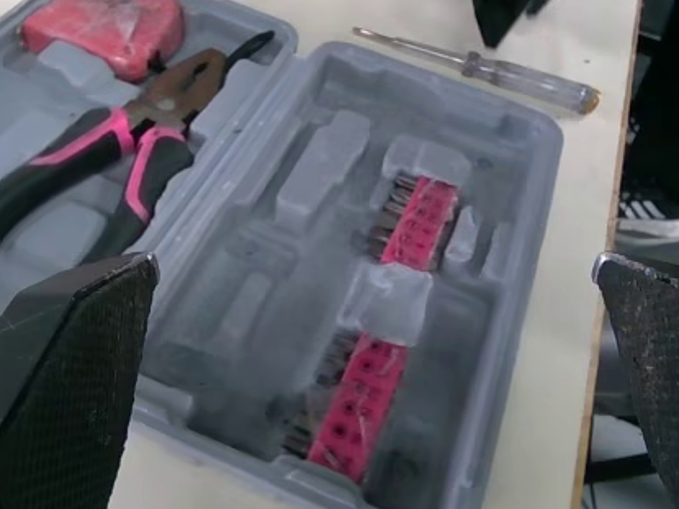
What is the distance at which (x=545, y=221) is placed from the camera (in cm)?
26.3

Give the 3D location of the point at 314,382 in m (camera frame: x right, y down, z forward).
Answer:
(-0.008, 0.041, 0.211)

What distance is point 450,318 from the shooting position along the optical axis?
0.775 ft

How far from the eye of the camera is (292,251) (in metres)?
0.240

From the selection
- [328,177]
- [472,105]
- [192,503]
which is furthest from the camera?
[472,105]

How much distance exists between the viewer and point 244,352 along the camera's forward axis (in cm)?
21.5

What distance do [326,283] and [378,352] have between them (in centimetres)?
3.5

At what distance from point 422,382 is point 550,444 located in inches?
1.95

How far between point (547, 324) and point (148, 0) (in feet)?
0.748

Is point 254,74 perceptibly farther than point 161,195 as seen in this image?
Yes

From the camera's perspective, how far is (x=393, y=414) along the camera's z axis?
0.696 ft

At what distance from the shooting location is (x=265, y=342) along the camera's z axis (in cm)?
21.8

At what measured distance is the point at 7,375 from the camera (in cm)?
6.3

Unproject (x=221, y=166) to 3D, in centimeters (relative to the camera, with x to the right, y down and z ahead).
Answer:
(-4.6, -3.4, 24.9)

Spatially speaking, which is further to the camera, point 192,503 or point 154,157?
point 154,157

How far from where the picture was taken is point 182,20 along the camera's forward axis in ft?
0.989

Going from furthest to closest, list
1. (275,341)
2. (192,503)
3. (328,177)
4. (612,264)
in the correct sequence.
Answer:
(328,177)
(275,341)
(192,503)
(612,264)

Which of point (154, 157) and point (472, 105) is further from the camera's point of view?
point (472, 105)

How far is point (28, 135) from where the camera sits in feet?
0.815

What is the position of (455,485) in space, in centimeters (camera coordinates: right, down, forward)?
(3.4, 6.8, 19.3)

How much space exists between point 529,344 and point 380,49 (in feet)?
0.572

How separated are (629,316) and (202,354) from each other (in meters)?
0.146
